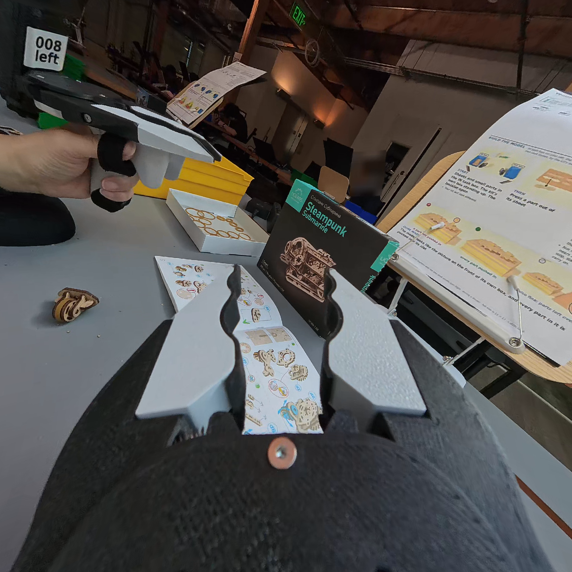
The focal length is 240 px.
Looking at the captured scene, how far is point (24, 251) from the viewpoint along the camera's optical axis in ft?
0.808

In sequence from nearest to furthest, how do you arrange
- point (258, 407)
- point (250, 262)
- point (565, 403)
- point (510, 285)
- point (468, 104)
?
point (258, 407)
point (510, 285)
point (250, 262)
point (565, 403)
point (468, 104)

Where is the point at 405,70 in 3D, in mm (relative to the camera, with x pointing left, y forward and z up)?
(-2066, 4155, 3727)

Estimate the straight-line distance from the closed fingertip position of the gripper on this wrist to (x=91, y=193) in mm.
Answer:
259

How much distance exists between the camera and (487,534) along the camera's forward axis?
4.0 centimetres

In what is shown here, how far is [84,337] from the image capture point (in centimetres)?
20.4

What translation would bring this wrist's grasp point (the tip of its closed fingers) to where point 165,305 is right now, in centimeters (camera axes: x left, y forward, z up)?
(13.6, 12.2, -3.6)

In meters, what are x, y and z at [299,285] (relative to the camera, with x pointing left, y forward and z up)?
(-0.022, 0.387, 0.001)

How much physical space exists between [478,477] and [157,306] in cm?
28.7

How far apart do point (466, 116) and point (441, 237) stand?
495.8 cm

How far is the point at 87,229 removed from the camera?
0.320m

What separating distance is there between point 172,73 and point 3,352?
19.312 feet

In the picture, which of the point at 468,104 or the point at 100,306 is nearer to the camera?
the point at 100,306

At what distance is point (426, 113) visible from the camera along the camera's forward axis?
4124mm

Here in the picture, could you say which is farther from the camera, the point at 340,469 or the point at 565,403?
the point at 565,403

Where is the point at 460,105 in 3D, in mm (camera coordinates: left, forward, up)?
(-2766, 3812, 2865)

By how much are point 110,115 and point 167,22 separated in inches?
291.32

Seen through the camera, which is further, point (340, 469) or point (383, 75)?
point (383, 75)

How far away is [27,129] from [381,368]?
2.589 feet

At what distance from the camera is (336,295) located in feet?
0.347

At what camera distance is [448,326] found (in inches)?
47.25

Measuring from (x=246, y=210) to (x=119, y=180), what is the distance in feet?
1.629

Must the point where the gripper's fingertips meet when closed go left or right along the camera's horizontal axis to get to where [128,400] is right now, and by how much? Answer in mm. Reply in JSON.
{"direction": "left", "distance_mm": 41}

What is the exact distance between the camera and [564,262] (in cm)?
31.2

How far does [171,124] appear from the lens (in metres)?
0.245

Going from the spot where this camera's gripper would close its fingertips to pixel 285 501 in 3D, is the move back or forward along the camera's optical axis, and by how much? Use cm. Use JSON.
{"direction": "back", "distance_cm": 10.9}

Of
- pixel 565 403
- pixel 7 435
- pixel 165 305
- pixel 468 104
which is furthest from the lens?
pixel 468 104
